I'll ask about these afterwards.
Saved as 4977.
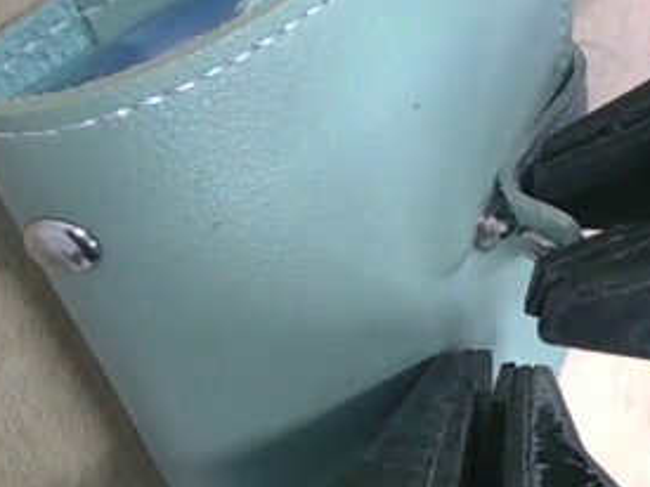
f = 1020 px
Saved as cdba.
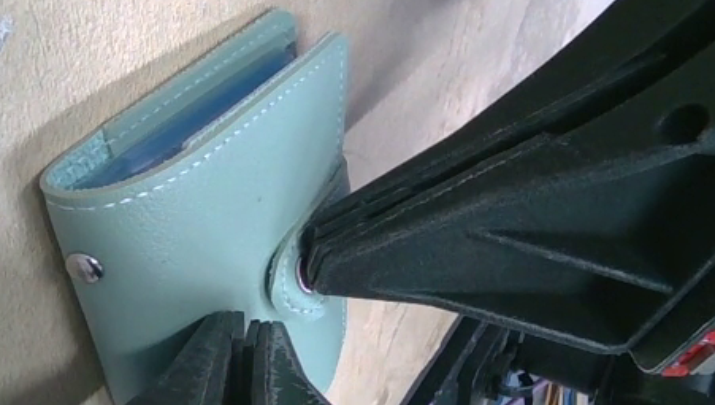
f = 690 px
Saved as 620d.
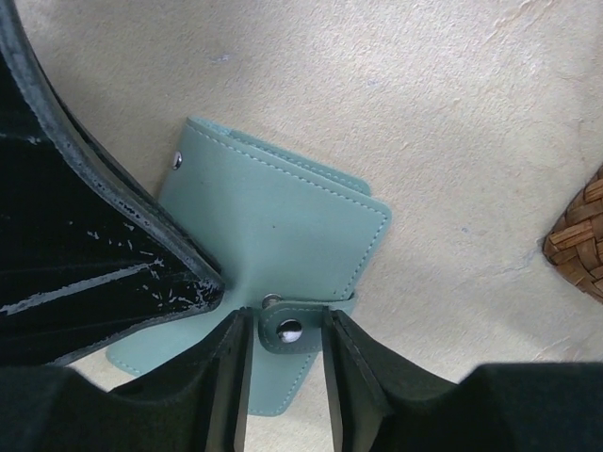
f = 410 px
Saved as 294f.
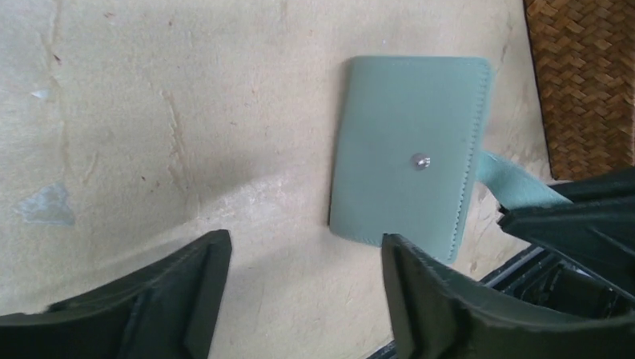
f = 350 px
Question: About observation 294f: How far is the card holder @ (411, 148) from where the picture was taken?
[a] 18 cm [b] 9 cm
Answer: [a]

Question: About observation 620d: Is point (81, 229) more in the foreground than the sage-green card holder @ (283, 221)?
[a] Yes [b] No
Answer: [a]

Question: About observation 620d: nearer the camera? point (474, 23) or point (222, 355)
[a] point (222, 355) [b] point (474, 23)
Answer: [a]

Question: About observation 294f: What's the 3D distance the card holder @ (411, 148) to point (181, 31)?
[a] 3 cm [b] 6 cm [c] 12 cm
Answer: [c]

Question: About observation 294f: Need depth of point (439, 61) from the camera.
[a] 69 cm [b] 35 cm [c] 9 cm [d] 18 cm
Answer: [d]

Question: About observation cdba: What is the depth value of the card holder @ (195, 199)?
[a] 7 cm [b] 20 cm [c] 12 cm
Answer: [c]

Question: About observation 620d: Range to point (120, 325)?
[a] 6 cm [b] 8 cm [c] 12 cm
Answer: [c]

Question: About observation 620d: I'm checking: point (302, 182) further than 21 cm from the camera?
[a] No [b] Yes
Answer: [a]

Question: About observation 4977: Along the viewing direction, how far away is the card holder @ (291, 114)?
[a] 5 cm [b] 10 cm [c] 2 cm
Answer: [b]

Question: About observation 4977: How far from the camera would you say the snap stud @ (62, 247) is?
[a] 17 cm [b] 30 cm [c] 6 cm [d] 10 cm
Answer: [d]

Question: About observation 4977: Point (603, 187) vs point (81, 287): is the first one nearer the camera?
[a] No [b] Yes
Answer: [a]

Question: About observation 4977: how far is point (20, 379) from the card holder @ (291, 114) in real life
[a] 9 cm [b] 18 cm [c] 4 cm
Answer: [c]

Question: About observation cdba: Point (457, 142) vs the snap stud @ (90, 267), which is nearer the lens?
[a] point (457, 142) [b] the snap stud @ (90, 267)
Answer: [b]

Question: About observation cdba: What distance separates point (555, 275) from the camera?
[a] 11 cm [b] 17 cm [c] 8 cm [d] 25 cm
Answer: [b]

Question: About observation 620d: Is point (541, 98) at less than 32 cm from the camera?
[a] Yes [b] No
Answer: [a]

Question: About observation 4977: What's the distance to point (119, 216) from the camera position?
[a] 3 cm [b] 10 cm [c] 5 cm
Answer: [b]

